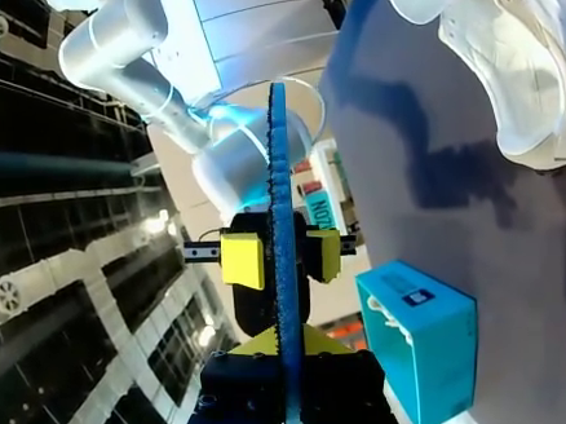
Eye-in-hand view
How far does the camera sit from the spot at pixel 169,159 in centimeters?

213

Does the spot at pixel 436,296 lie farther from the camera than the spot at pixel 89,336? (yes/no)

No.

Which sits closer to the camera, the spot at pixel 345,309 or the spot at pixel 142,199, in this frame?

spot at pixel 345,309

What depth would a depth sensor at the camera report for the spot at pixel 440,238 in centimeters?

47

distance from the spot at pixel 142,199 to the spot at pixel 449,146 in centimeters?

704

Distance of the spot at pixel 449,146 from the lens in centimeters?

36

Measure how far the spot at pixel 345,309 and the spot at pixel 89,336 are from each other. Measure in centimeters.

449

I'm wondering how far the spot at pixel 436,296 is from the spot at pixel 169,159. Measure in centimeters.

218

